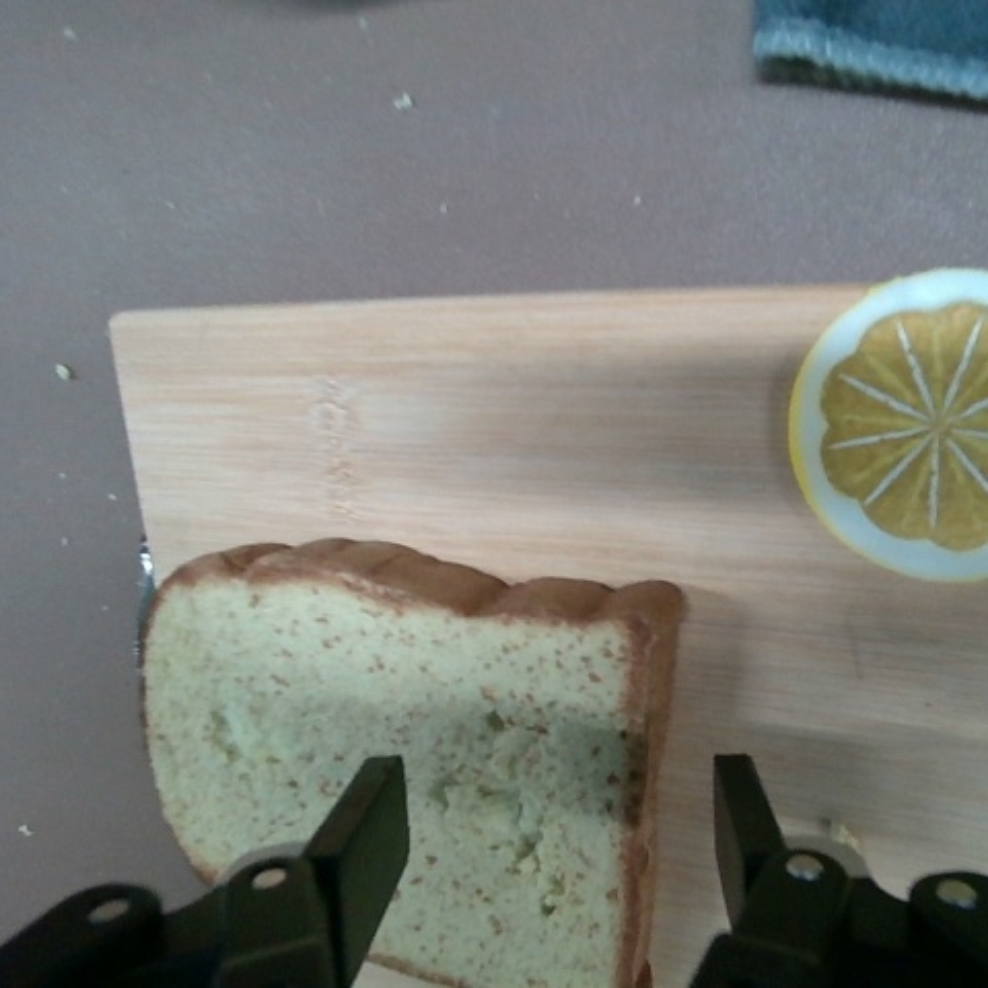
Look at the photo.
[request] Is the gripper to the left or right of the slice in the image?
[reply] right
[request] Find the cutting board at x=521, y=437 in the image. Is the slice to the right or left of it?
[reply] left
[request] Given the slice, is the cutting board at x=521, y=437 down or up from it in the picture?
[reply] up
